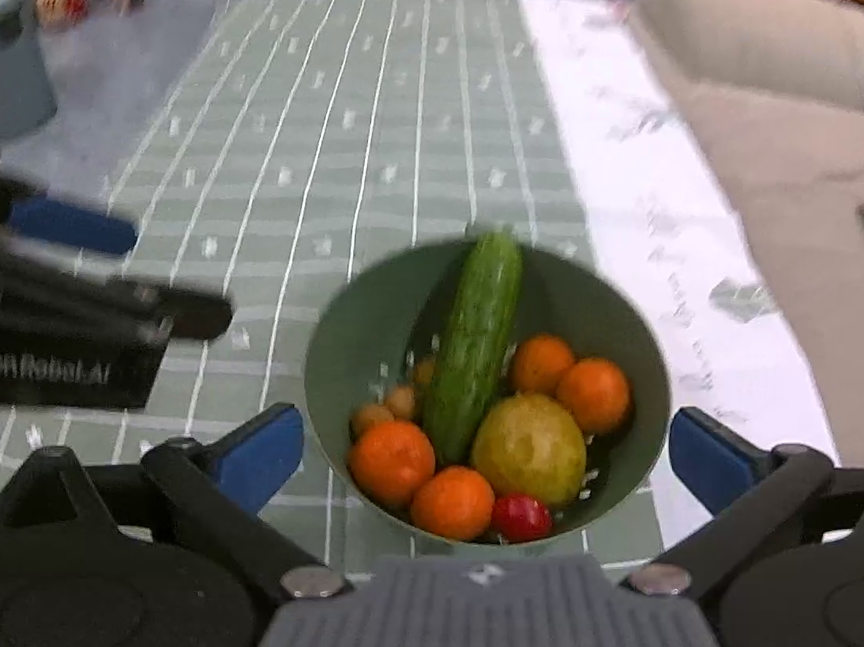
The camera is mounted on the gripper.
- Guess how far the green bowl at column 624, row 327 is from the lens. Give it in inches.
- 13.6 in
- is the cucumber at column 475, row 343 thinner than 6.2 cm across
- yes
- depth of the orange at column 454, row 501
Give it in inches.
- 10.8 in
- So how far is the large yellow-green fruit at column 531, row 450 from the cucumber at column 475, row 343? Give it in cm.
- 7.1 cm
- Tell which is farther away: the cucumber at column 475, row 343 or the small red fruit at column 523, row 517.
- the cucumber
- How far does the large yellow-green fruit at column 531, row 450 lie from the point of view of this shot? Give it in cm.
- 29.5 cm
